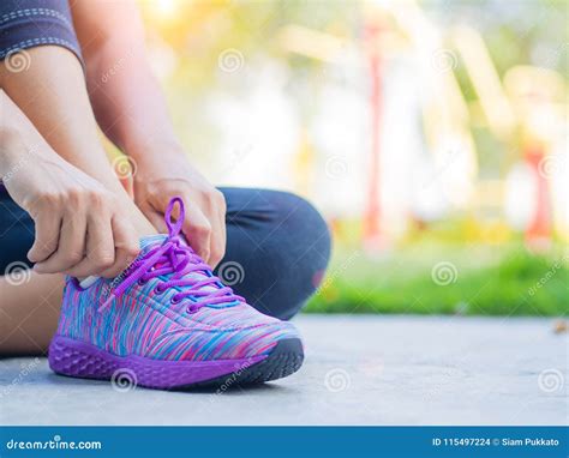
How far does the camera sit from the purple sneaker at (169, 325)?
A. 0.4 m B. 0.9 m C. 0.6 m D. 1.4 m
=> D
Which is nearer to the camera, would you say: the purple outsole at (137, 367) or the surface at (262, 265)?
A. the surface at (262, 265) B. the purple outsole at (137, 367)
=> B
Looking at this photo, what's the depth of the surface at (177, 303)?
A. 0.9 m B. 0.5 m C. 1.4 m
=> C
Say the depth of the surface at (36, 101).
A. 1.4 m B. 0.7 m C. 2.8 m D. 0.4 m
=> A
